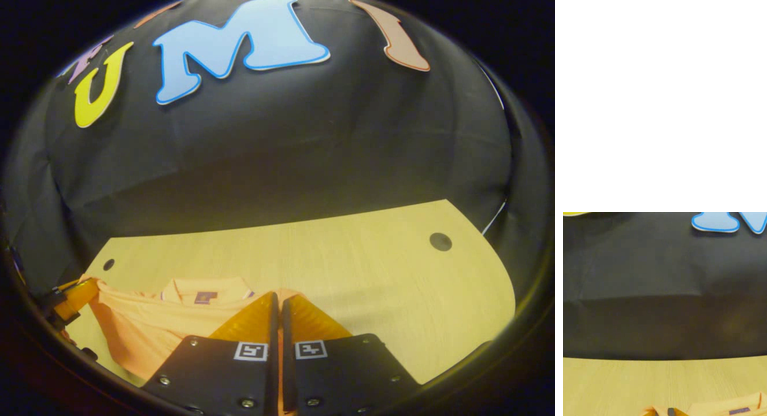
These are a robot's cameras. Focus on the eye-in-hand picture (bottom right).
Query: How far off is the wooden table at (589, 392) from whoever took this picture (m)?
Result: Approximately 0.302m.
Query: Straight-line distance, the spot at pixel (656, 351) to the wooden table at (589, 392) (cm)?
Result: I'd say 21.2cm.
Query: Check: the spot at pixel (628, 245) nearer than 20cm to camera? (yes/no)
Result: no
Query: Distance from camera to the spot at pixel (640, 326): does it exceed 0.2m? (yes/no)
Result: yes
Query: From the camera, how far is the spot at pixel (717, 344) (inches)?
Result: That's 17.0in.
